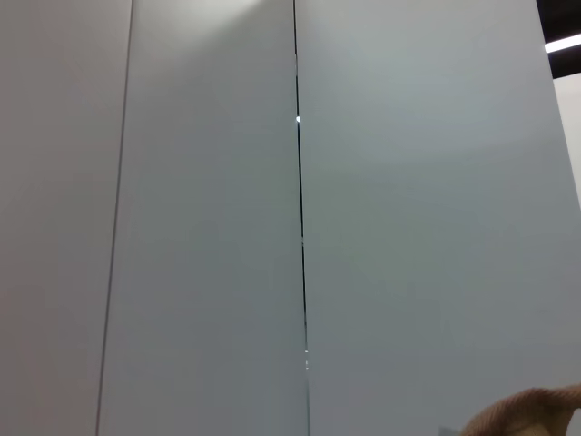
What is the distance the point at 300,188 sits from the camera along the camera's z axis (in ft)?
3.041

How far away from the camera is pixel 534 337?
2.340ft

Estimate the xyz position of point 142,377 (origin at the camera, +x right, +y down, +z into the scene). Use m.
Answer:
(-0.132, 0.146, 0.518)

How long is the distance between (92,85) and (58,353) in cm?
24.0

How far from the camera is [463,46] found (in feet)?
2.841

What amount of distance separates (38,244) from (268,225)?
0.400 m

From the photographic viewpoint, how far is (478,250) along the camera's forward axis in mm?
772

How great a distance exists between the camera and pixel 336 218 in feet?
2.906

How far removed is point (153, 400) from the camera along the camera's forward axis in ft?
1.731

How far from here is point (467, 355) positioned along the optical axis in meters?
0.742

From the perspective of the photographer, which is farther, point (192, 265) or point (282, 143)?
point (282, 143)

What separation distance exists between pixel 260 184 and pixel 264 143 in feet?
0.234

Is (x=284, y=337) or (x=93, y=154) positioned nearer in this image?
(x=93, y=154)

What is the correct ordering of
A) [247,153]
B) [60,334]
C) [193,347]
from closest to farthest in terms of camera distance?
1. [60,334]
2. [193,347]
3. [247,153]

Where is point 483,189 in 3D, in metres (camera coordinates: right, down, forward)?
(0.283, -0.045, 0.792)

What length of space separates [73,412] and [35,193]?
0.176m

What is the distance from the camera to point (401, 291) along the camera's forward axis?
806 mm

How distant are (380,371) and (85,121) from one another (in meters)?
0.525

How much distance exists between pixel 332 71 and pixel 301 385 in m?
0.528

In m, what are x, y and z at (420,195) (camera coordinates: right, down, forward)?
(0.205, -0.038, 0.831)

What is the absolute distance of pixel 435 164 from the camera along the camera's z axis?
32.87 inches

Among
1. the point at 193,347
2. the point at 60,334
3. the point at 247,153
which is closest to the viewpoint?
the point at 60,334
